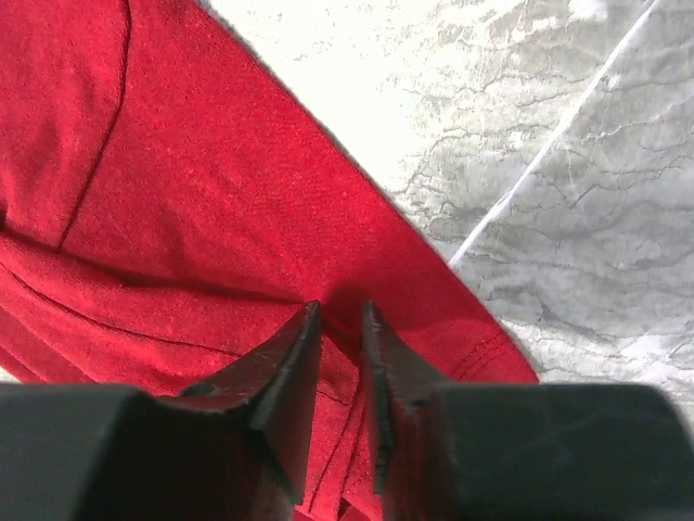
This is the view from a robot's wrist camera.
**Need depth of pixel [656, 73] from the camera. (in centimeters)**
10.4 centimeters

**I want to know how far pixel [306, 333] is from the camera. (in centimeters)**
11.6 centimeters

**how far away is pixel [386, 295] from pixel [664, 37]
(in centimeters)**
10.4 centimeters

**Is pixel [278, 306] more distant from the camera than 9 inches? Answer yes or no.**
no

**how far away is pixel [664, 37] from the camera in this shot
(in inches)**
3.9 inches

